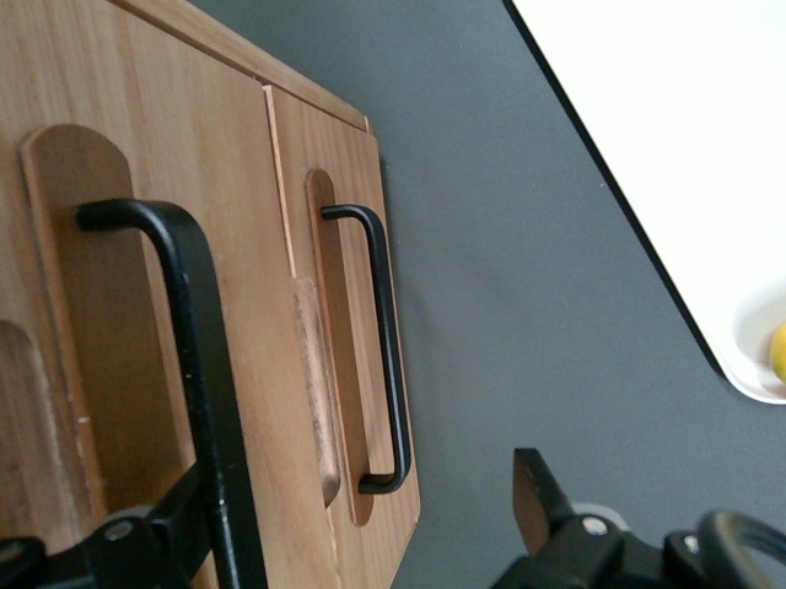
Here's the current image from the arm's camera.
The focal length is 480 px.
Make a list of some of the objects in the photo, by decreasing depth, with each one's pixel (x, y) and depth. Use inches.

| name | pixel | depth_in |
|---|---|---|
| white tray | [683, 101] | 12.3 |
| wooden cabinet | [204, 122] | 7.1 |

